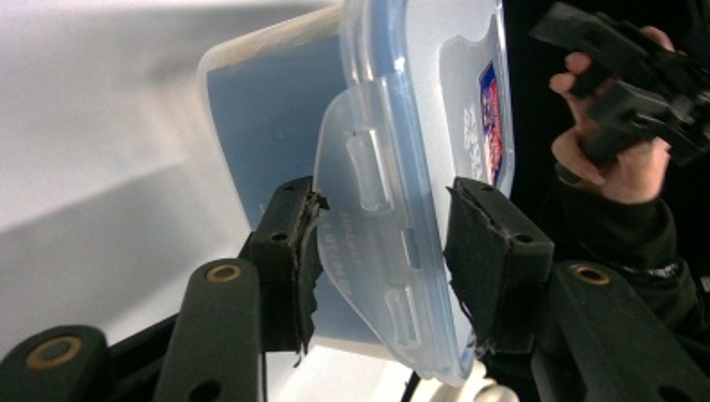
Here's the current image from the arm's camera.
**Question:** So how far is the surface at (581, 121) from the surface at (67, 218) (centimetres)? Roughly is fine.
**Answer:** 33 centimetres

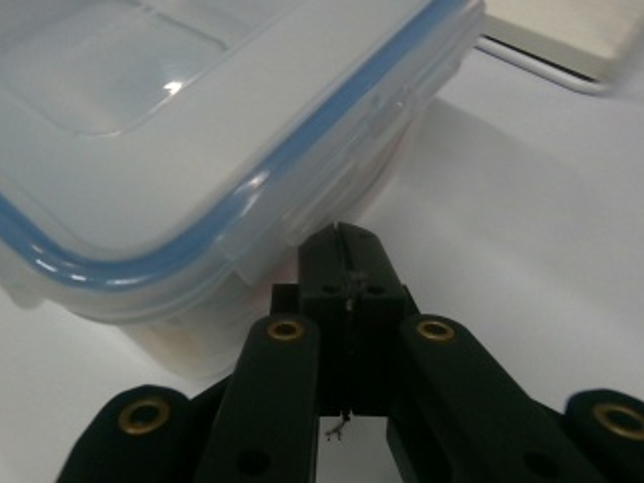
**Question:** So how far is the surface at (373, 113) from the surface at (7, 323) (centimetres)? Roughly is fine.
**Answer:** 12 centimetres

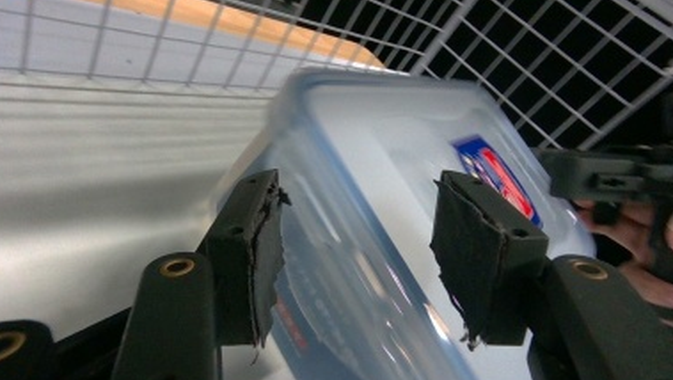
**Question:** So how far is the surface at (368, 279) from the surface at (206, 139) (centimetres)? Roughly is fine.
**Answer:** 13 centimetres

